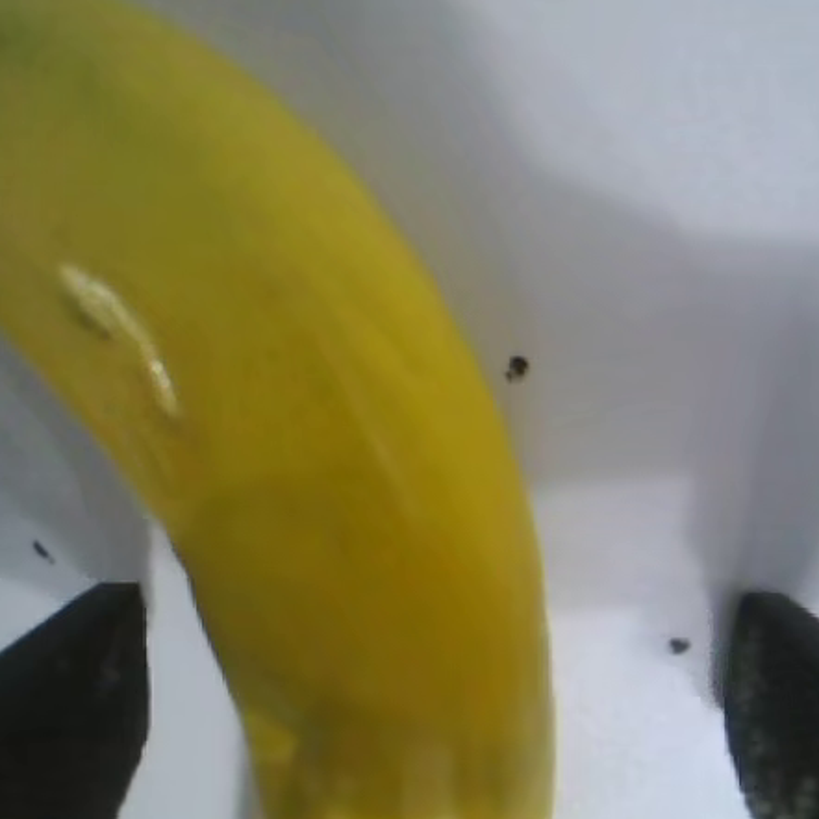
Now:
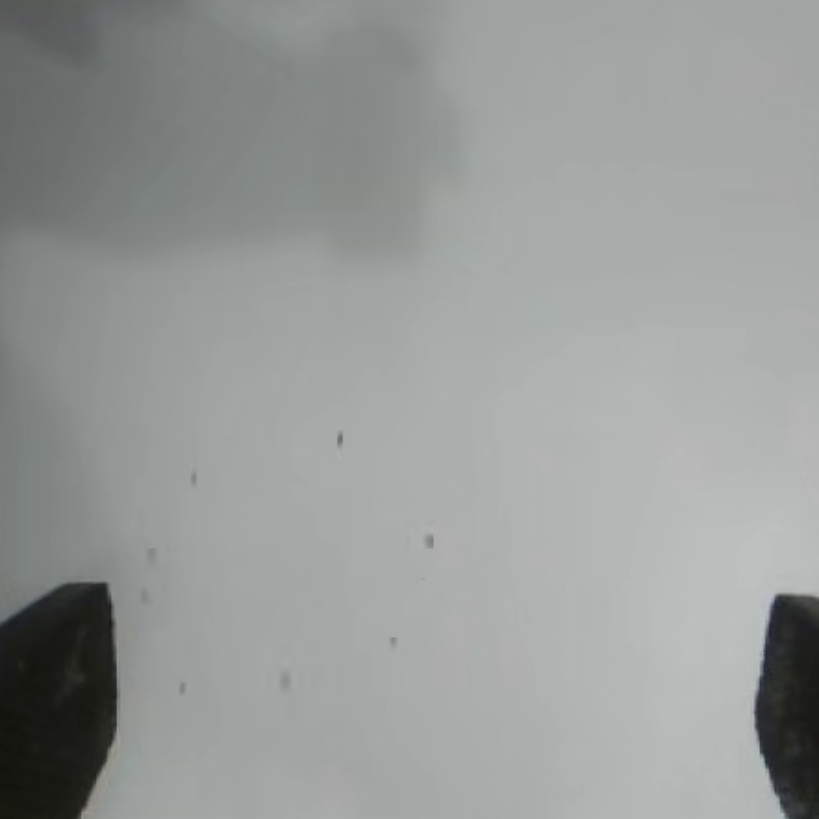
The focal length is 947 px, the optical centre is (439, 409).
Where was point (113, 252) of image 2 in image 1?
out of view
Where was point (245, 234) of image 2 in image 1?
out of view
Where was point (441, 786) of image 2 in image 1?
out of view
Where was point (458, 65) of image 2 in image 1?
out of view
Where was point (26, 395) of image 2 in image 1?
out of view
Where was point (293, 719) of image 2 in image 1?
out of view
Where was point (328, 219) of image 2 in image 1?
out of view
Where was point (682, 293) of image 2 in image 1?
out of view
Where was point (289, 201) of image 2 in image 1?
out of view
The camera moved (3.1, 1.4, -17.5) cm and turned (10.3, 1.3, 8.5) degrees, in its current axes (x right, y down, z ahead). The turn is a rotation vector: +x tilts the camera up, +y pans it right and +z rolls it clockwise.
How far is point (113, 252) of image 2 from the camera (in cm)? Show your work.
In image 1: out of view, so can't triangulate
Depth: about 28.9 cm
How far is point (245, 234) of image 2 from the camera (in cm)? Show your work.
In image 1: out of view, so can't triangulate
Depth: about 28.6 cm
